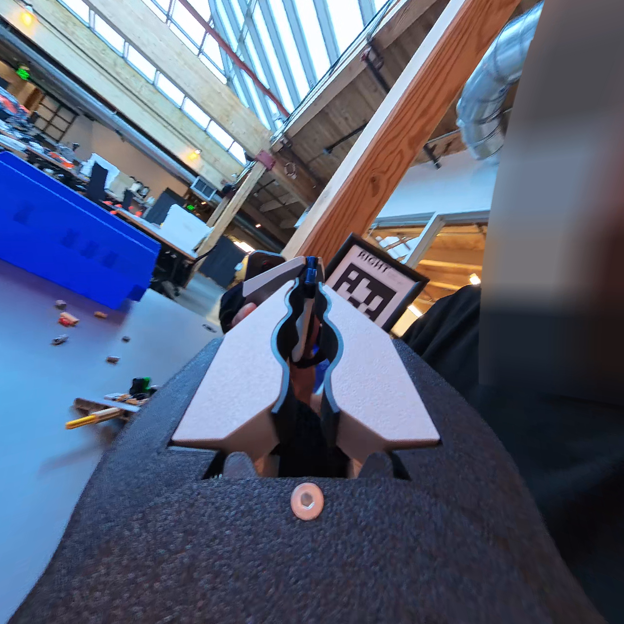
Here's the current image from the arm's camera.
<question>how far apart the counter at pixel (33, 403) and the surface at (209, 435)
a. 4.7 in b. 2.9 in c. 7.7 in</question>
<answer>c</answer>
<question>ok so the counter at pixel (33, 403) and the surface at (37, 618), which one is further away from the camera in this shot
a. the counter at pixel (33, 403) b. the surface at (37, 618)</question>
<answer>a</answer>
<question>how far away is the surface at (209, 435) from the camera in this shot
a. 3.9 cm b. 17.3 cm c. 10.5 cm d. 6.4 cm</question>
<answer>d</answer>
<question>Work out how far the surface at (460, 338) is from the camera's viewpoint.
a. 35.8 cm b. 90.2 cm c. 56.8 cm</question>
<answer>a</answer>
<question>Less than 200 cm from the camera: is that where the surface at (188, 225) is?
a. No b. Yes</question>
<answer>a</answer>
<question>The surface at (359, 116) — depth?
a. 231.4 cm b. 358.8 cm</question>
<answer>b</answer>
